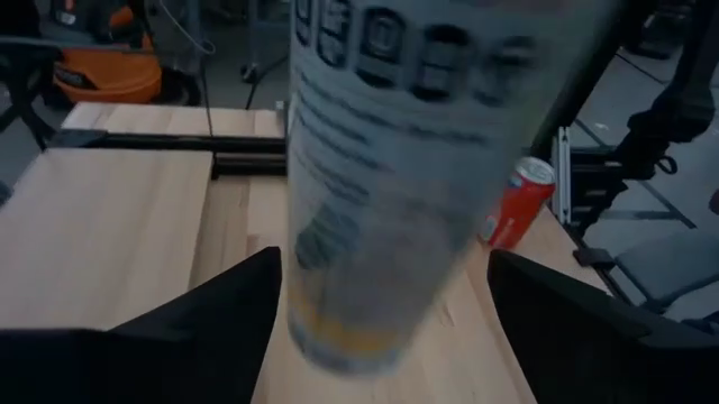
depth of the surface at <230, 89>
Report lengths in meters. 2.444 m
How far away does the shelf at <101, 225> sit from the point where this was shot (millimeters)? 381 mm
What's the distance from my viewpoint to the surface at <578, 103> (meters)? 0.552 m
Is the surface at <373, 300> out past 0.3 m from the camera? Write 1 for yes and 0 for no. 0
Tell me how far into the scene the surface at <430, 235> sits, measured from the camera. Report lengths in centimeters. 8.8 cm
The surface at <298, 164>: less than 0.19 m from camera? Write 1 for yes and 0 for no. 1
